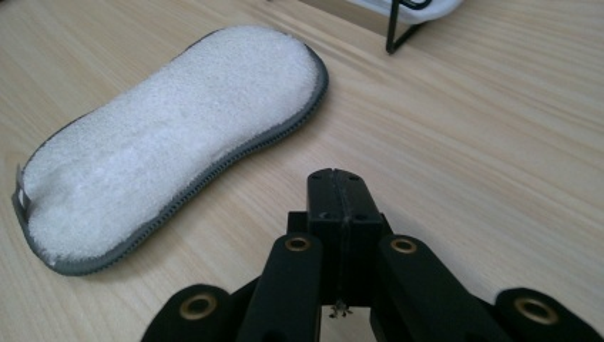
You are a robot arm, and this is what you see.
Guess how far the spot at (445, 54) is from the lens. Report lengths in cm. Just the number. 17.6
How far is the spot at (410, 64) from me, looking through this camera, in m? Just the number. 0.176
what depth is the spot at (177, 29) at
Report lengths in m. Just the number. 0.222
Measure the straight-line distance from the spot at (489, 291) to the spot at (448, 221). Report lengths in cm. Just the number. 2.9
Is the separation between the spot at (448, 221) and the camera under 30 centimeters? Yep
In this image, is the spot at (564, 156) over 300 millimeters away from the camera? Nope
